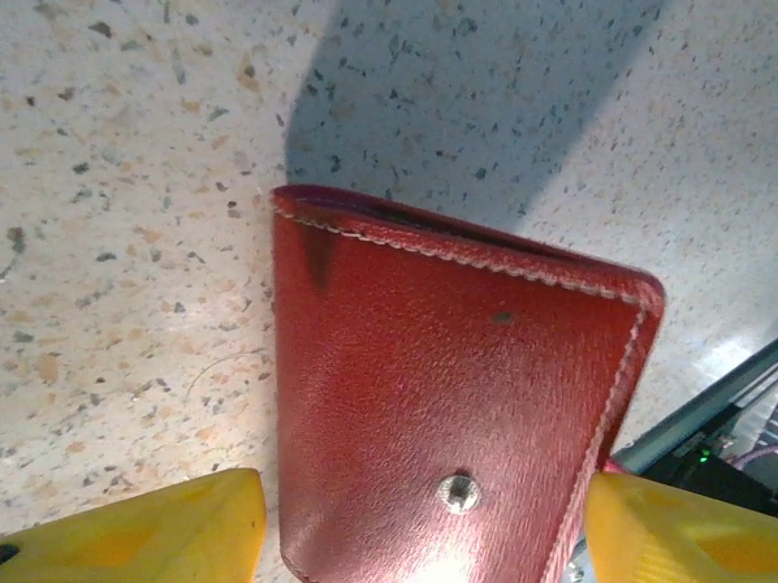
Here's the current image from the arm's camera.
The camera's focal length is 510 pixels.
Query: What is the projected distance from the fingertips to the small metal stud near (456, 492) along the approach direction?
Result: 1.0 cm
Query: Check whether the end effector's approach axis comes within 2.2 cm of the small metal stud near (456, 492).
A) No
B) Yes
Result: B
